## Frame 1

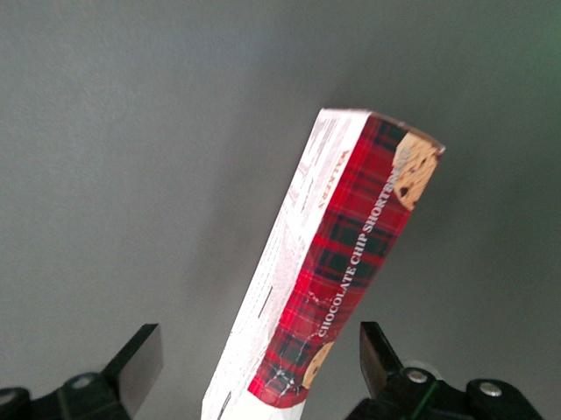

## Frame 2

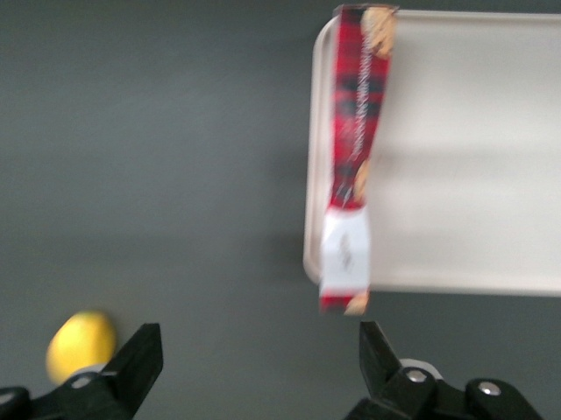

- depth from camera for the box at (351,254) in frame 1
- about 139 mm
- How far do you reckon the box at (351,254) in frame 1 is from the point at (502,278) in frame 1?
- about 232 mm
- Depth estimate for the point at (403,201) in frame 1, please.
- about 135 mm
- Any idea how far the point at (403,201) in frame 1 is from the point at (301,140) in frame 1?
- about 103 mm
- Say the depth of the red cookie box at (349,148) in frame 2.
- about 279 mm
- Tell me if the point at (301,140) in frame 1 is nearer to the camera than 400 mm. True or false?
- true
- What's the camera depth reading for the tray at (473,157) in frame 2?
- about 341 mm
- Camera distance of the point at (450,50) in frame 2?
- about 316 mm
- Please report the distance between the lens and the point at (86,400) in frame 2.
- about 94 mm
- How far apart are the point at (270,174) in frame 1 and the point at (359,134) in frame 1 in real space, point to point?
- about 101 mm
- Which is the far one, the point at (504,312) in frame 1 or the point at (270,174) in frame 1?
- the point at (504,312) in frame 1
